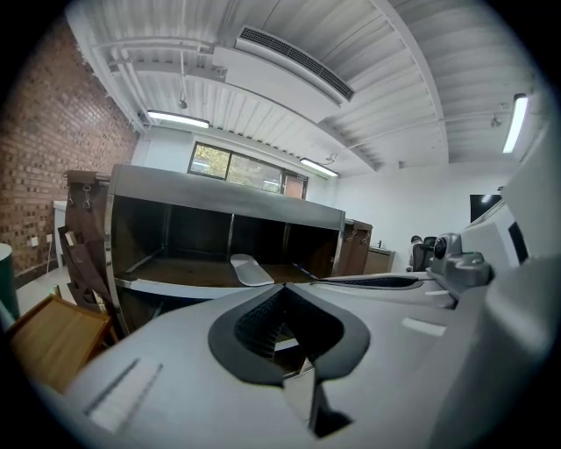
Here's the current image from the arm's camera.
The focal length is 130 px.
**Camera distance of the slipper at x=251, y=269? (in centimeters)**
48.0

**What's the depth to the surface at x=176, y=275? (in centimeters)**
35.0

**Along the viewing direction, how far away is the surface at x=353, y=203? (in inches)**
141.7

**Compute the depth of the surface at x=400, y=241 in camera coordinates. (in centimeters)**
238.8

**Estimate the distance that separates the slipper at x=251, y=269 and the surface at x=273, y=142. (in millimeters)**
3454

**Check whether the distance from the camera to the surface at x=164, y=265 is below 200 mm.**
no

